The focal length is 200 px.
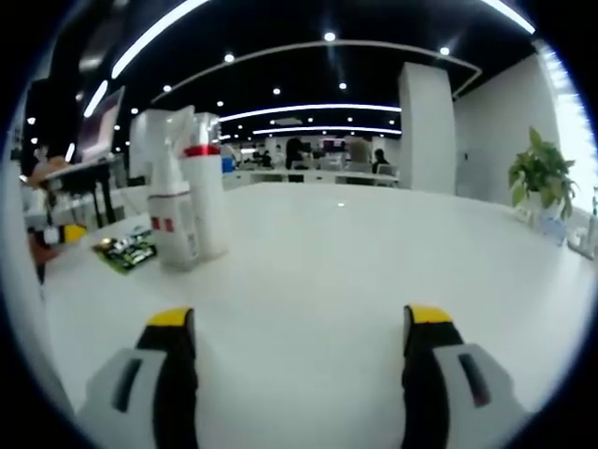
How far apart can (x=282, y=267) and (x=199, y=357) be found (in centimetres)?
13.8

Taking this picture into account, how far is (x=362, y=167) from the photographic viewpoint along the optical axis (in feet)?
10.420

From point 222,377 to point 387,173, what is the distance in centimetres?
341.9

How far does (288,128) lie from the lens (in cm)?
490.1

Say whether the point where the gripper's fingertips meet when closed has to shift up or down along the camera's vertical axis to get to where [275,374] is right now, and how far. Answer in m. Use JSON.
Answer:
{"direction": "down", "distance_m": 0.035}

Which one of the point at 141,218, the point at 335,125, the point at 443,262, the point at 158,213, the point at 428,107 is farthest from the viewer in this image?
the point at 335,125

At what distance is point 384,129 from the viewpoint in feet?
14.702

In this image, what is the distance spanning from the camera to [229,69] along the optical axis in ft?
8.254

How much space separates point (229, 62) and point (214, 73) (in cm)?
64.8

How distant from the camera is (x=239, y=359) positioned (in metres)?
0.099

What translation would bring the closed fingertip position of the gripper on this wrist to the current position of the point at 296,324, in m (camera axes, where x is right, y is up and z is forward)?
(-0.013, -0.021, 0.006)

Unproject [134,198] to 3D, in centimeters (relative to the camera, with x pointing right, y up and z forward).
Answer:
(-164.1, 23.8, 141.8)

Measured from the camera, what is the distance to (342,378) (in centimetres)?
8.6

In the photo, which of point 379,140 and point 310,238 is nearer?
point 310,238

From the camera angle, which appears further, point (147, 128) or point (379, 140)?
point (379, 140)

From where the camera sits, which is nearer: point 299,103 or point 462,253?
point 462,253

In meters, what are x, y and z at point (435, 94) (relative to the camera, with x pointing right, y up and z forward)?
(1.820, 1.704, 1.702)

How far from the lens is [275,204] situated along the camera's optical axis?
548 mm

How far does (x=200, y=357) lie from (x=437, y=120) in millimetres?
2921

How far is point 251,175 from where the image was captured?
2.634 metres

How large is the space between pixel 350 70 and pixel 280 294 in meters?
3.724

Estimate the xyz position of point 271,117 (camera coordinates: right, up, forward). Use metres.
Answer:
(-0.764, 2.885, 4.778)

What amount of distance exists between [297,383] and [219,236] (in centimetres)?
18.2

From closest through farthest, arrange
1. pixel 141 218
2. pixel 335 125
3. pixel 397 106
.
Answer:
pixel 141 218 < pixel 397 106 < pixel 335 125

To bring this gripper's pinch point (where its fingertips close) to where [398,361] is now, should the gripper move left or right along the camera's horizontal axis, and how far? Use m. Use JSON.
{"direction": "right", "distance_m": 0.053}

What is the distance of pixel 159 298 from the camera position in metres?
0.144

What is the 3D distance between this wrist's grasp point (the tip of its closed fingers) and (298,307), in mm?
32
